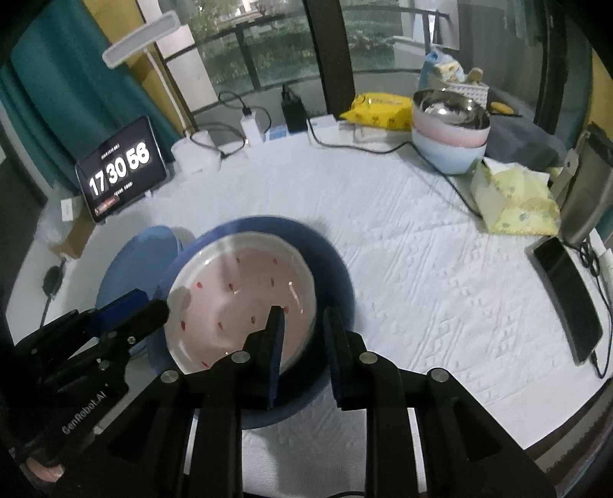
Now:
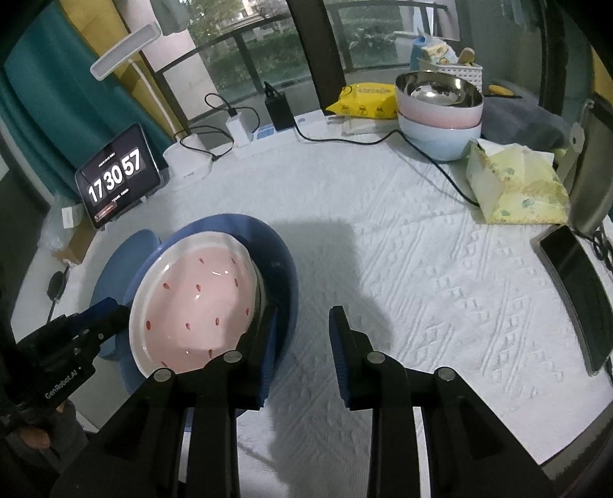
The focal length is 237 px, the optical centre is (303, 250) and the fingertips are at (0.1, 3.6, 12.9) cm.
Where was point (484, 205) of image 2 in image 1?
[487, 218]
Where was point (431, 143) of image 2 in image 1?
[440, 158]
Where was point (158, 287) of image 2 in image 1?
[191, 287]
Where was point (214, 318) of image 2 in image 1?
[250, 317]
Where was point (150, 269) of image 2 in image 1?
[183, 268]
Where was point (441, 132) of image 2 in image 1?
[451, 149]
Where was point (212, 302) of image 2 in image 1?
[247, 301]
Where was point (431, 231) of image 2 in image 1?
[441, 238]
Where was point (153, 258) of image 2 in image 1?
[184, 257]
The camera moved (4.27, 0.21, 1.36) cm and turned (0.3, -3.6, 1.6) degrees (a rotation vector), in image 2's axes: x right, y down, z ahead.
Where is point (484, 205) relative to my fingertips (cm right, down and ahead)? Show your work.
Match in image 1: (487, 218)
Lens distortion: too large to triangulate
Depth ≈ 18.6 cm
Right of the camera ≈ 18.5 cm
Down from the camera ≈ -4.5 cm
Offset = (right, down, depth) - fingertips = (18.5, -4.5, 18.6) - (0.1, 3.6, 12.9) = (18.4, -8.1, 5.7) cm
Between the fingers? no
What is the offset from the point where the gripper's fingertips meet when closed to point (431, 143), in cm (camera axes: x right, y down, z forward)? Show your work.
Match in image 1: (440, 158)
Lens distortion: too large to triangulate
Depth ≈ 22.9 cm
Right of the camera ≈ 15.1 cm
Down from the camera ≈ -12.6 cm
Offset = (right, down, depth) - fingertips = (15.1, -12.6, 22.9) - (0.1, 3.6, 12.9) = (15.0, -16.2, 10.0) cm
Between the fingers? no
